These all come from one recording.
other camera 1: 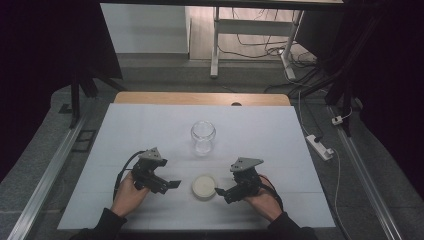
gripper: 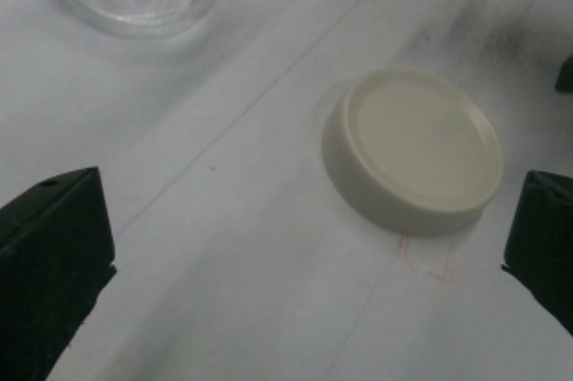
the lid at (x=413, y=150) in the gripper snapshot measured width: 79 millimeters
